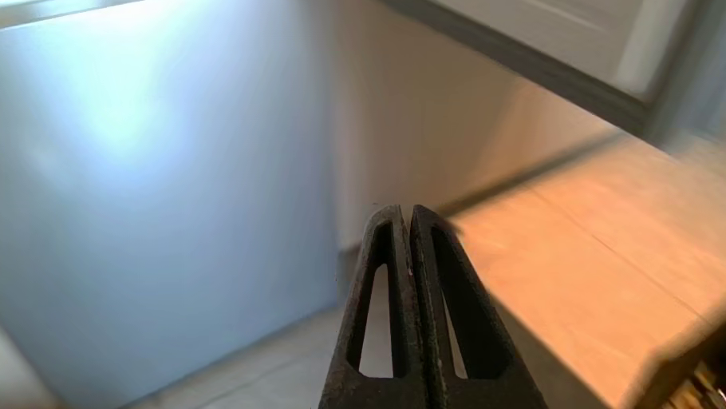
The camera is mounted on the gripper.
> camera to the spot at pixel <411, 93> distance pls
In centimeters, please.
Approximately 109.4 cm
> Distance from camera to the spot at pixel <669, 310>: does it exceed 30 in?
Yep
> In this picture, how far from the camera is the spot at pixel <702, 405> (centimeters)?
Approximately 102.6 cm
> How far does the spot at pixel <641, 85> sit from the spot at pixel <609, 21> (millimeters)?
Approximately 53 mm
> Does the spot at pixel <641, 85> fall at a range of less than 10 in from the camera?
Nope
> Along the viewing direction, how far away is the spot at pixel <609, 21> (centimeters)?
Approximately 39.4 cm
